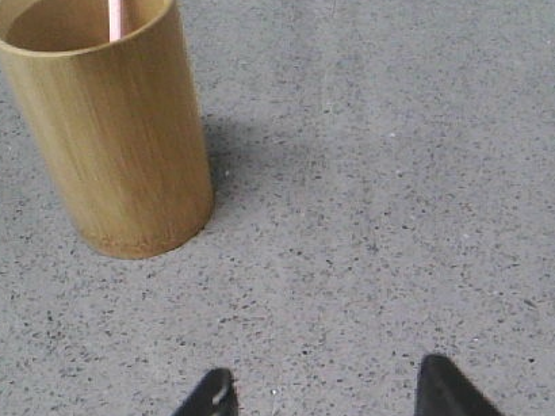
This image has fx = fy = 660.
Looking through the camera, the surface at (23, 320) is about 34.1 cm away.
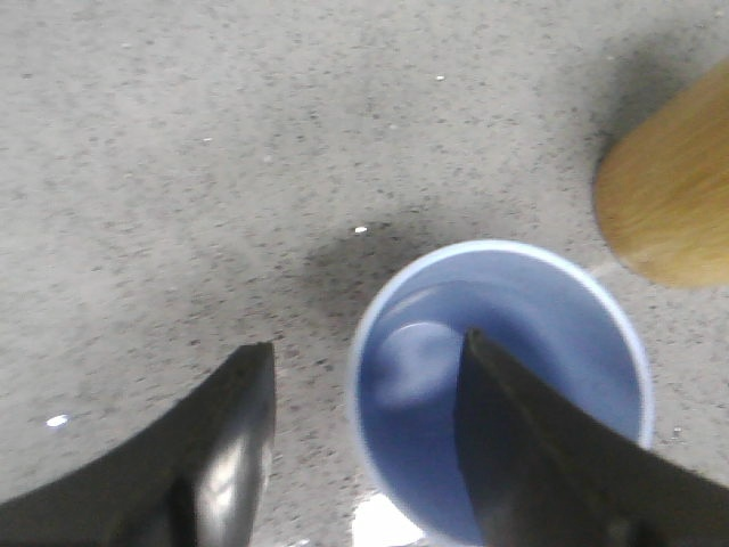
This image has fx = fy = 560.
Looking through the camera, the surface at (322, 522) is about 23.0 cm away.
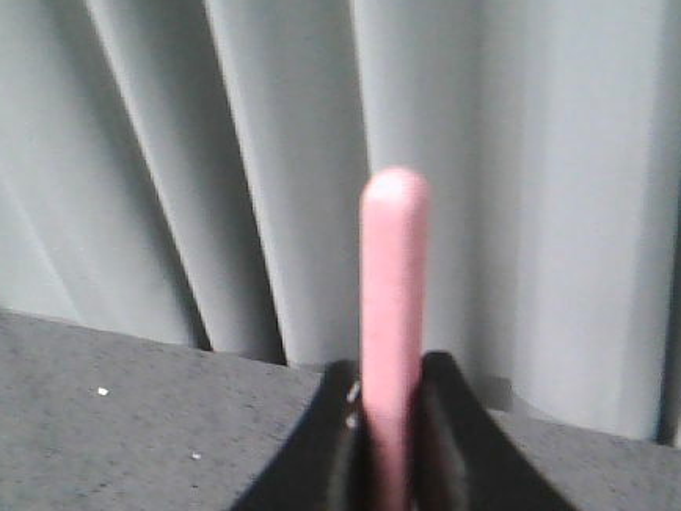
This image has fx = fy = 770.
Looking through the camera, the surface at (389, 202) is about 8.9 cm away.
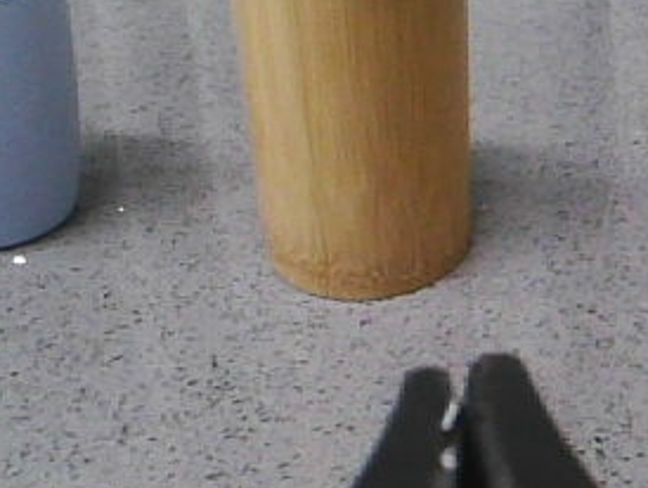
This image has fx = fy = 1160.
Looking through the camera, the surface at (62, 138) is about 45.7 cm away.
